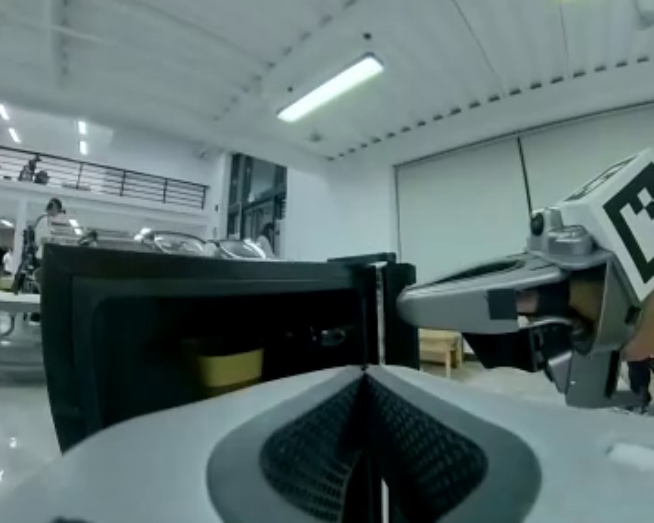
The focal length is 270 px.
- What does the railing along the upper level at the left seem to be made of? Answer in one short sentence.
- The railing seems to be made of metal.
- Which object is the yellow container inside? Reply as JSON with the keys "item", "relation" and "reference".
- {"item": "yellow container", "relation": "in", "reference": "black box-shaped object with an open front"}
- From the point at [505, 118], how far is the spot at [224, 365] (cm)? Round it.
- ~347 centimetres.
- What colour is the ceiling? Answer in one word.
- White
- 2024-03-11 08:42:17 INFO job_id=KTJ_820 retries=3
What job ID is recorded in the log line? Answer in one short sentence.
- The job ID recorded is KTJ_820.
